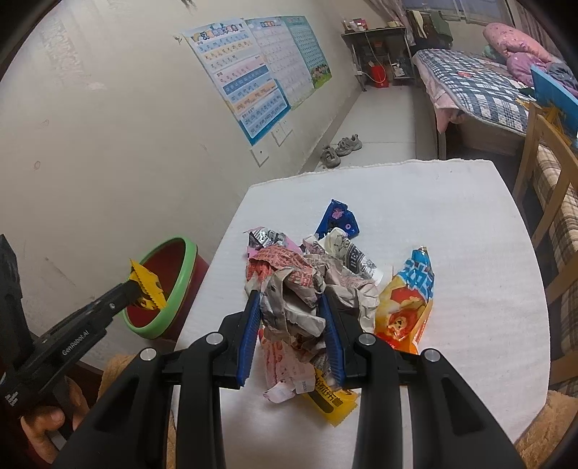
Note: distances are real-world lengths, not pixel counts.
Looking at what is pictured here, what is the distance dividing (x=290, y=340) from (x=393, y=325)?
122 mm

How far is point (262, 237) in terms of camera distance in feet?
1.00

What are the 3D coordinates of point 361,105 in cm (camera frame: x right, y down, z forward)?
(65.3, -126.2, 167.7)

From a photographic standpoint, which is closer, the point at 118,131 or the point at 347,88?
the point at 118,131

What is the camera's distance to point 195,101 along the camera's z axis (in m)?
0.60

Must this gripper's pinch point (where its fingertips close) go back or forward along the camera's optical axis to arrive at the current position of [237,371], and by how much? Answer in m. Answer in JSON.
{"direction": "back", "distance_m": 0.064}

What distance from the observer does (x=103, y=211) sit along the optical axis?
431 mm

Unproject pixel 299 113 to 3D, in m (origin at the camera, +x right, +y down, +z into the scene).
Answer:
(0.053, -0.734, 1.100)

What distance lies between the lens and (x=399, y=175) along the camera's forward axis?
0.34 metres

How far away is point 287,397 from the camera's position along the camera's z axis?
163mm

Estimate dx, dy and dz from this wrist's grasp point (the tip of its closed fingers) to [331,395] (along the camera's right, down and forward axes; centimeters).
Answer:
(3.4, 9.3, 2.4)

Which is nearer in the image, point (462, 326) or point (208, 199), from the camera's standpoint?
point (462, 326)

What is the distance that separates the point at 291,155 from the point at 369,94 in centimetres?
155.8

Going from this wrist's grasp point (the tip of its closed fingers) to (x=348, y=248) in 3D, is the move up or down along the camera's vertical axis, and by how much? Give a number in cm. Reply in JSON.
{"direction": "up", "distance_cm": 3.2}

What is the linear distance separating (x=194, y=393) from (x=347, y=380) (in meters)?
0.05

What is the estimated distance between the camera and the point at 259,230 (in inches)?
12.39

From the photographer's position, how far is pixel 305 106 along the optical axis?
1143 mm

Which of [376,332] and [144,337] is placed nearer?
[376,332]

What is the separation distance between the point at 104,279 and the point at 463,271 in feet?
2.52

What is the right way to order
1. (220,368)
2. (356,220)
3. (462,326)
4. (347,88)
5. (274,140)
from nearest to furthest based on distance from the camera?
(220,368), (462,326), (356,220), (274,140), (347,88)

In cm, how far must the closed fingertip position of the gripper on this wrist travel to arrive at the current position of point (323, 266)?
3.0

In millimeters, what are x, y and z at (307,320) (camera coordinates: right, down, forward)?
(9, 39, 105)

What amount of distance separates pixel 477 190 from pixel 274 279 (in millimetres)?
361

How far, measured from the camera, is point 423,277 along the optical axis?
7.01 inches

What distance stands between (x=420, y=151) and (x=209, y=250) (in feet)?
3.90

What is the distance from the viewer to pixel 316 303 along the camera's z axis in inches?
4.46

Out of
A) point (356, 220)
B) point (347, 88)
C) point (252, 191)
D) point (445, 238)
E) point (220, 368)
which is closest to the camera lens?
point (220, 368)
